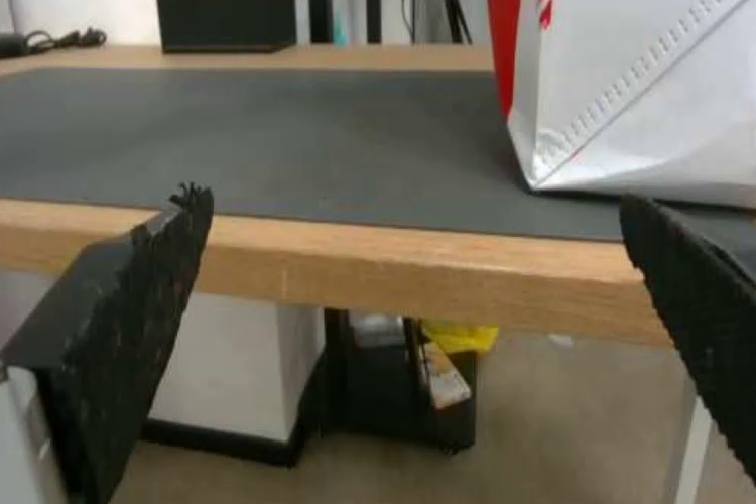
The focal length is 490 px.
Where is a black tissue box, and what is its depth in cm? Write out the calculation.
Pixel: (234, 11)
Opposite edges: (158, 16), (294, 10)
Size in the image = √((294 - 158)² + (16 - 10)²) = 136 px
Real size ≈ 22.1 cm
Distance = focal length · real size / size in the image = 490 · 22.1 / 136 = 79.6 cm
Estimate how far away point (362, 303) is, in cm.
22.3
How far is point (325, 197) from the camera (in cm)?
27.0
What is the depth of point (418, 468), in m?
1.135
